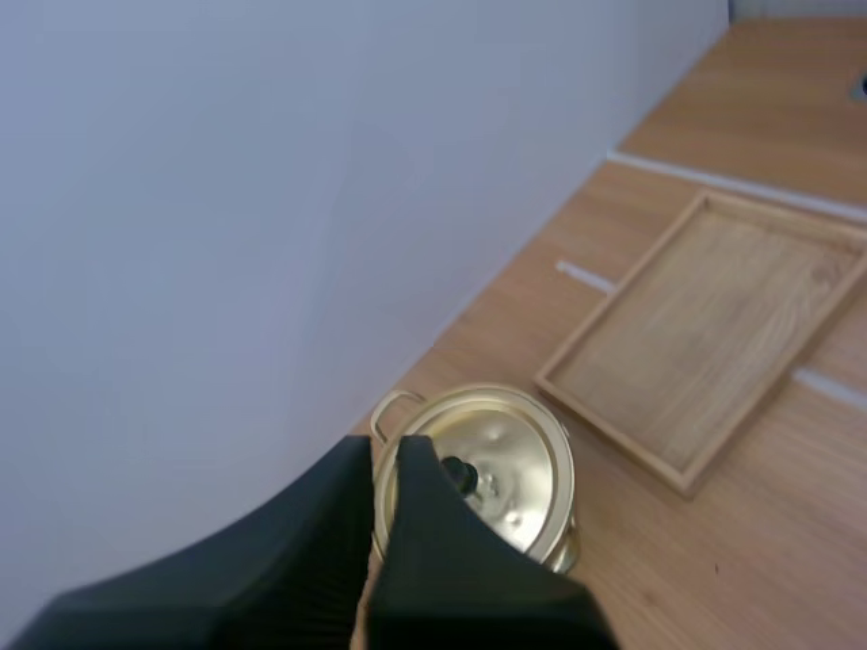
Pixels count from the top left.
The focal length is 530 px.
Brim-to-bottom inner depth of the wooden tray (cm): 1.6
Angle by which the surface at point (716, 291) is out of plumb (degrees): 90
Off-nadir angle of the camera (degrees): 46
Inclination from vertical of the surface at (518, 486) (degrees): 85
